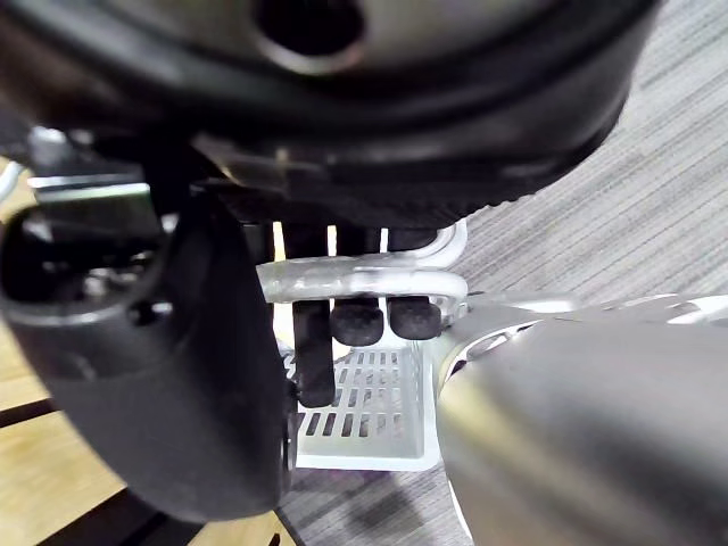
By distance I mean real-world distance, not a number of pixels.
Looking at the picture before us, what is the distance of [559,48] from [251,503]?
0.318ft

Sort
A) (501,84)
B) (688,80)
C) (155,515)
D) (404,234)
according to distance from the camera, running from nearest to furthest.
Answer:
(501,84) → (404,234) → (155,515) → (688,80)

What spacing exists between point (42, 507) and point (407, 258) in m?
0.366

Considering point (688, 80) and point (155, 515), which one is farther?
point (688, 80)

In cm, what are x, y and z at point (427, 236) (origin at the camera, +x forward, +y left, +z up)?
(10.1, -1.7, 1.2)

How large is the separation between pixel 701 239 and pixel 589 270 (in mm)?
197

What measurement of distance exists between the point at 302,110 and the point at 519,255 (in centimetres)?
66.1

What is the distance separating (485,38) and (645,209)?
75.2 cm

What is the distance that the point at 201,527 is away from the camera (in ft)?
1.247

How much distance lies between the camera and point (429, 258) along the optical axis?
0.097 meters

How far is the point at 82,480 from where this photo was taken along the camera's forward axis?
11.68 inches

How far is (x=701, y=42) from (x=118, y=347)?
92.6 cm

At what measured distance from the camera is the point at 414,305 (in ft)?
0.335

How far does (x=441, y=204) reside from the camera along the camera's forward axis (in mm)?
67

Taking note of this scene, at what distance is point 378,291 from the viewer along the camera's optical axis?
0.317 ft

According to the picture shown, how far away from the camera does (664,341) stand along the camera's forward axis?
10.2 cm

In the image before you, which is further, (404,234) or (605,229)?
(605,229)

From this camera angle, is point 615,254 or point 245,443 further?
point 615,254

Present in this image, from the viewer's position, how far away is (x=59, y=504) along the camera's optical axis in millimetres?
272

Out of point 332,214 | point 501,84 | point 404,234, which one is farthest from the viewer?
point 404,234

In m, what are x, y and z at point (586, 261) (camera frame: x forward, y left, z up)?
(0.626, -0.394, 0.031)

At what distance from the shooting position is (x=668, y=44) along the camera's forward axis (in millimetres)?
592

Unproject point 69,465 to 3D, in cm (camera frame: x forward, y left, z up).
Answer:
(29.5, 26.3, -16.5)
